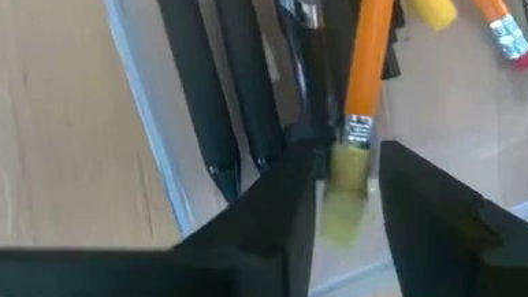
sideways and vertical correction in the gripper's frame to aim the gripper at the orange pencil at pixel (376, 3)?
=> Go 6 millimetres to the right and 39 millimetres up.
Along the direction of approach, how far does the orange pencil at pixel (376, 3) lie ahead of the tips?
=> 11 millimetres more.
